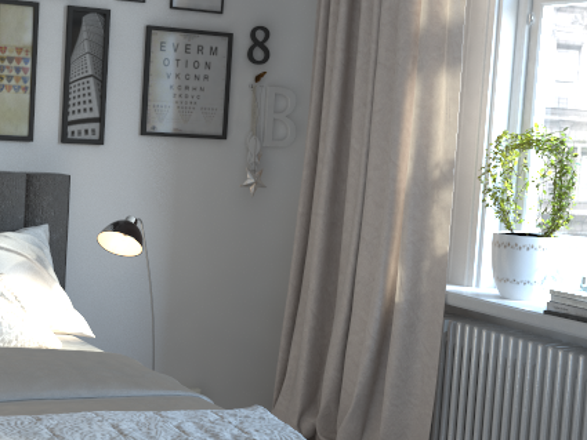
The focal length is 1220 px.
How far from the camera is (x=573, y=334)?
359cm

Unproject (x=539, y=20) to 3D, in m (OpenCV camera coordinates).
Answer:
(0.81, -0.66, 4.16)

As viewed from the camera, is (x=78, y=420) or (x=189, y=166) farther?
(x=189, y=166)

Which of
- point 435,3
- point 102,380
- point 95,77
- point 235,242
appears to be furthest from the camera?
point 235,242

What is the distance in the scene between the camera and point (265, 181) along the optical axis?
4.95m

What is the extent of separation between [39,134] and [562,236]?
6.16ft

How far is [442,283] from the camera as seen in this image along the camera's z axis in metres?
4.09

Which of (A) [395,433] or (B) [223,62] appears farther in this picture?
(B) [223,62]

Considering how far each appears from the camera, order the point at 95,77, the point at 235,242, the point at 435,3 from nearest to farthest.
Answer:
the point at 435,3, the point at 95,77, the point at 235,242

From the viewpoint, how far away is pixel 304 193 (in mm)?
4671

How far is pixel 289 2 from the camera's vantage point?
4.92 m

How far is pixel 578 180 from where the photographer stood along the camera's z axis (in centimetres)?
403

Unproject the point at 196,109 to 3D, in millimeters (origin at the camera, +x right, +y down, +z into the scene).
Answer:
(-377, -429, 4747)

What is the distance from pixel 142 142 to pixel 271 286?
82cm

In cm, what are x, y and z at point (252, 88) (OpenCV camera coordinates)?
(-17, -52, 487)

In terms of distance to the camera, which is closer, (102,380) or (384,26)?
(102,380)

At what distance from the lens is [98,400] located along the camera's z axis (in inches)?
120

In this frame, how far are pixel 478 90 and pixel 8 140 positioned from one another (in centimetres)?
166

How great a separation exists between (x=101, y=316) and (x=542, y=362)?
5.64ft

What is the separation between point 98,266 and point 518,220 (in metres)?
1.57

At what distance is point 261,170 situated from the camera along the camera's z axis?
4865mm

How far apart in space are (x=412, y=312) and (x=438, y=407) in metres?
0.34

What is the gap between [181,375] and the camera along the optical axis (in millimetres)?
4835
